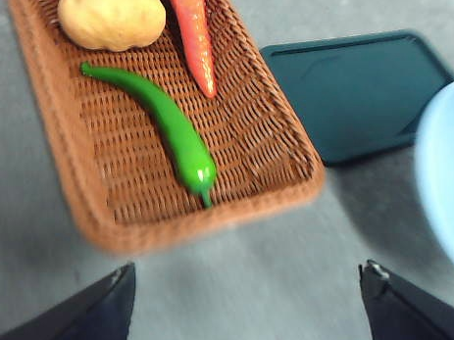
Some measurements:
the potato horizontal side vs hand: left
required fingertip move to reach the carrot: 6 cm to the left / 8 cm up / 33 cm forward
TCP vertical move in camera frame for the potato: up
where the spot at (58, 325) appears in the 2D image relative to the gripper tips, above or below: below
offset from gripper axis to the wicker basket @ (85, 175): 11 cm to the left / 3 cm down
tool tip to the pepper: 26 cm
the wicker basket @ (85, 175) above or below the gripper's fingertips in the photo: above
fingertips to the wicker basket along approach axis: 17 cm
